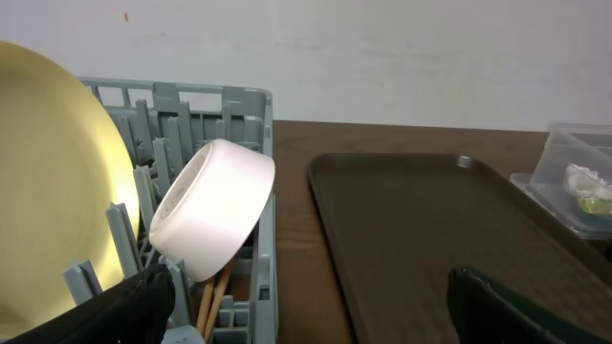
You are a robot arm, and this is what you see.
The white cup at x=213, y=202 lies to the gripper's left.
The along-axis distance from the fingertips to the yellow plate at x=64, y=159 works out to 15.4 centimetres.
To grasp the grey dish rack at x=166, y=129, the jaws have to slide left.
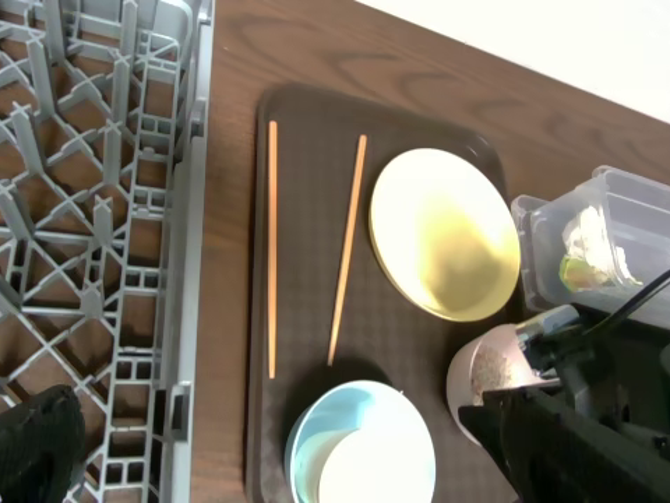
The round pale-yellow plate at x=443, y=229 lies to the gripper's right.
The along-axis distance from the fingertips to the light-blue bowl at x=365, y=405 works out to 20.2 centimetres.
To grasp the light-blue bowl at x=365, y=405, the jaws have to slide right.
